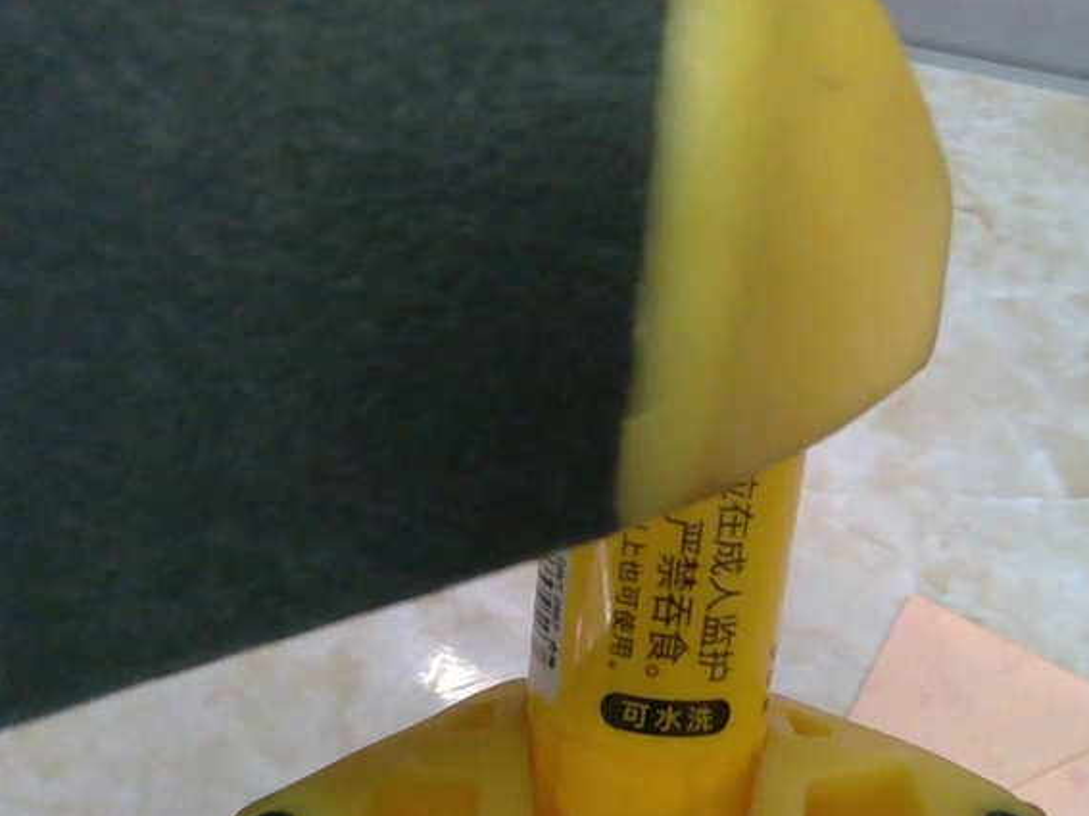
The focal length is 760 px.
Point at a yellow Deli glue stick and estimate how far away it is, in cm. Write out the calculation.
Location: (657, 617)
Edges: (533, 654), (768, 688)
Size in the image = sqrt((768 - 533)^2 + (688 - 654)^2) = 237 px
True size ≈ 2.2 cm
Depth = focal length * true size / size in the image = 760 * 2.2 / 237 = 7.1 cm
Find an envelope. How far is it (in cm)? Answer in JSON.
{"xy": [955, 690], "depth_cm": 30.2}
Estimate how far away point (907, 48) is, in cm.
50.6
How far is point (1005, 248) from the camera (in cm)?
40.5
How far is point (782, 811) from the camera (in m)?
0.066
